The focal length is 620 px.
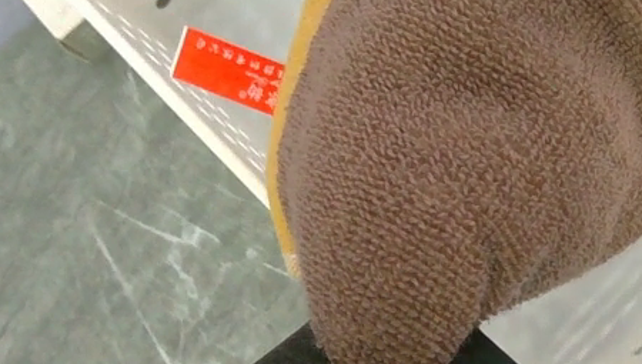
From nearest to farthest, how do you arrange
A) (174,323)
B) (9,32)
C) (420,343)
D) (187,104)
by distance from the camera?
(420,343), (187,104), (174,323), (9,32)

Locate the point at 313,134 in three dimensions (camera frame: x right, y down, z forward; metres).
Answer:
(-0.001, -0.008, 0.104)

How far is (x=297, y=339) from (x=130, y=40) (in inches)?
7.58

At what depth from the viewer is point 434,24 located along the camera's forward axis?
9.4 cm

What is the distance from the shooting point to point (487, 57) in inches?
3.58

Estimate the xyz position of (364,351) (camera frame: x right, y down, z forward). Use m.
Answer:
(0.006, 0.024, 0.088)

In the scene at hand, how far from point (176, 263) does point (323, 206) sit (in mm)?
234

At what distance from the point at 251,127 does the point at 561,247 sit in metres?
0.207

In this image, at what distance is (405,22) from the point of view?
0.097 m

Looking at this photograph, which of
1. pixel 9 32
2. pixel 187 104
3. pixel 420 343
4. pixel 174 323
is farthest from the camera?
pixel 9 32

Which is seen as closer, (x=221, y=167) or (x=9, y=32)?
(x=221, y=167)

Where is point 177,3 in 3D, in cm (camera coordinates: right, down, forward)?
(-6.4, -8.2, 30.6)

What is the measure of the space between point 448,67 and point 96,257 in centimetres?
27.2

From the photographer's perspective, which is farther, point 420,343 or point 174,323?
point 174,323

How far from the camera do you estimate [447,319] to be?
8.5cm

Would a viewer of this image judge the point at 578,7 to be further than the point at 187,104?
No

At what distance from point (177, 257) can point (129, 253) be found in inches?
0.96

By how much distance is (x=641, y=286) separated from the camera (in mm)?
271

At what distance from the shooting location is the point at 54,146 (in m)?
0.339

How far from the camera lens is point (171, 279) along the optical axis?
1.042ft

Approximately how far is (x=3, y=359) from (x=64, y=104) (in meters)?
0.129

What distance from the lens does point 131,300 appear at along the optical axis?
12.60 inches

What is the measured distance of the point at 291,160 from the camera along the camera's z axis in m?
0.110
